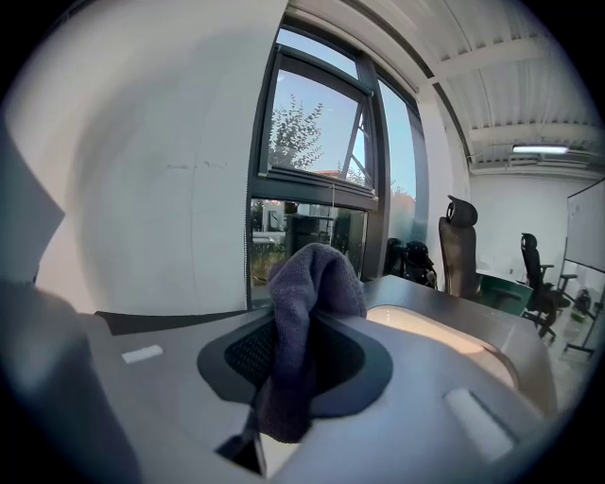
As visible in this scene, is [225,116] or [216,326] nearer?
[216,326]

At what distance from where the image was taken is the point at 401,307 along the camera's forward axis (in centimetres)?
27.1

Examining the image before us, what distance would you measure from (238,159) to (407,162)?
61.77 inches

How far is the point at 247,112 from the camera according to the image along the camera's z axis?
8.82 inches

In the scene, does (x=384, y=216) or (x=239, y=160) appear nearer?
(x=239, y=160)

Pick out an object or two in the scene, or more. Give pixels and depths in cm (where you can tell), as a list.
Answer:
- office chair (458, 240)
- cloth (307, 293): 9.3 cm
- tall window (311, 124)

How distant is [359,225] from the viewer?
0.928m

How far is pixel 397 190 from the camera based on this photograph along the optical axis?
1.052m

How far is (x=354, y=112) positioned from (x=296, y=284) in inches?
46.48

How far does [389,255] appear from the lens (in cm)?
117.3

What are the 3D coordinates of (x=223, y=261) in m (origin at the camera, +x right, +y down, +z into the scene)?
(-0.144, 0.042, 0.250)

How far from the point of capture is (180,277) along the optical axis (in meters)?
0.218

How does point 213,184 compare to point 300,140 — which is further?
point 300,140

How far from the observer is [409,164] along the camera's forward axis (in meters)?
1.111

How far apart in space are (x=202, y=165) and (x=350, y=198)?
681 millimetres

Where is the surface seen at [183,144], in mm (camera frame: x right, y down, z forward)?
(-213, -175, 189)

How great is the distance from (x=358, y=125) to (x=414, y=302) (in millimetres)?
1071

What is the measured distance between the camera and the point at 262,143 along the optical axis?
0.495 meters
